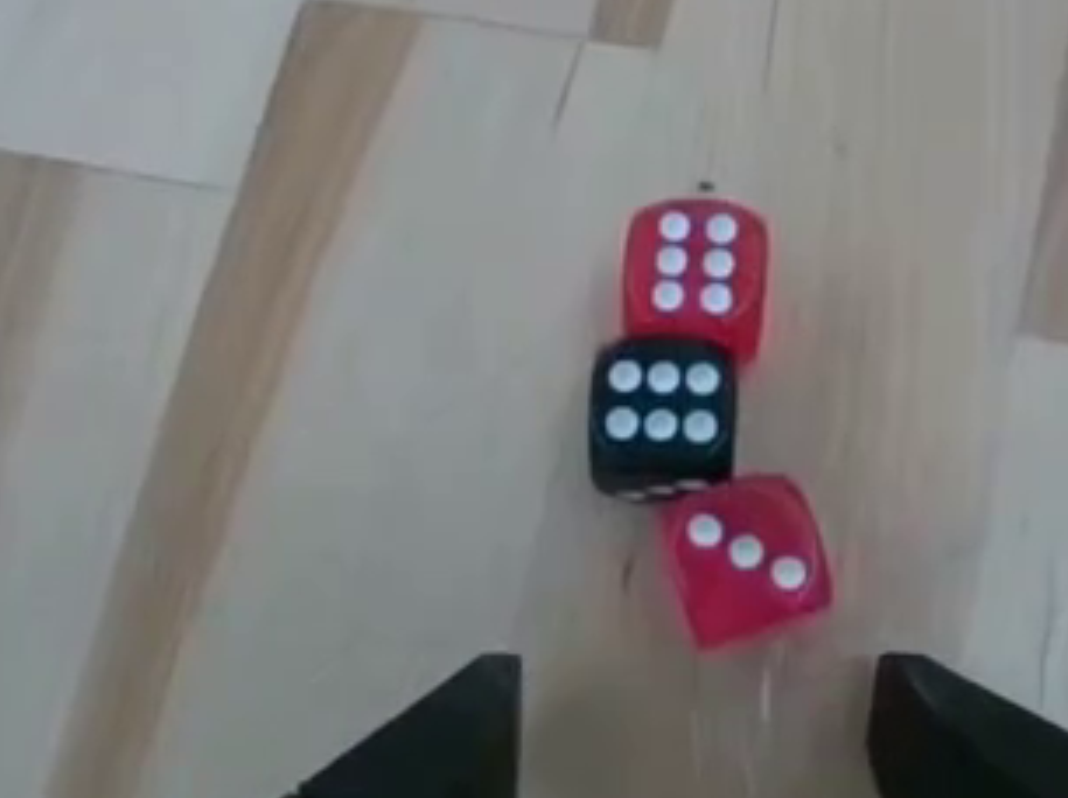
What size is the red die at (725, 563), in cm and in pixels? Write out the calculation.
Actual size ≈ 1.4 cm
Edge pixels: (673, 581), (816, 533)
Size in the image = √((816 − 673)² + (581 − 533)²) = 151 px
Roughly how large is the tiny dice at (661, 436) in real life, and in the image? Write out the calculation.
Actual size ≈ 1.5 cm
Edge pixels: (661, 337), (661, 498)
Size in the image = 498 − 337 = 161 px
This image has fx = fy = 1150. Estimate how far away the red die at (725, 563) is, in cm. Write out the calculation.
Depth = focal length × actual size / size in the image = 1150 × 1.4 / 151 = 10.7 cm
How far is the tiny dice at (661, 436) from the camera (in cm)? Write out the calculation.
Depth = focal length × actual size / size in the image = 1150 × 1.5 / 161 = 10.7 cm
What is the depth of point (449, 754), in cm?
8.2
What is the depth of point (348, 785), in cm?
7.6
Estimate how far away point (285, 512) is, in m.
0.12
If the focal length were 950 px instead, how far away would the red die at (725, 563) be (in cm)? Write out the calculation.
Depth = focal length × actual size / size in the image = 950 × 1.4 / 151 = 8.8 cm
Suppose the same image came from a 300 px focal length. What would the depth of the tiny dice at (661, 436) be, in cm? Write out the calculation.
Depth = focal length × actual size / size in the image = 300 × 1.5 / 161 = 2.8 cm
